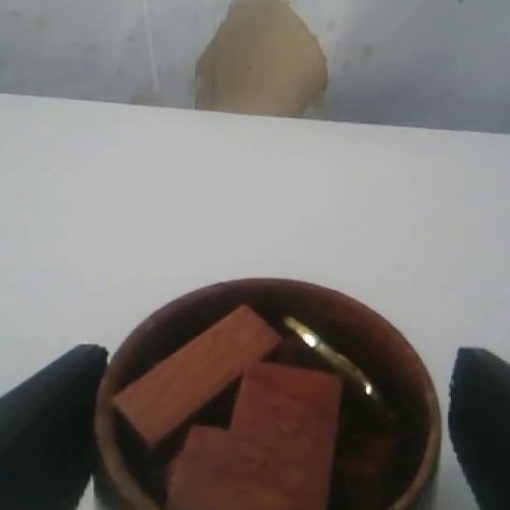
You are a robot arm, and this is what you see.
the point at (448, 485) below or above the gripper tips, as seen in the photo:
below
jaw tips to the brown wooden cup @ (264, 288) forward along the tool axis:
0.4 inches
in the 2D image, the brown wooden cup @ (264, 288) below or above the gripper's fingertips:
above
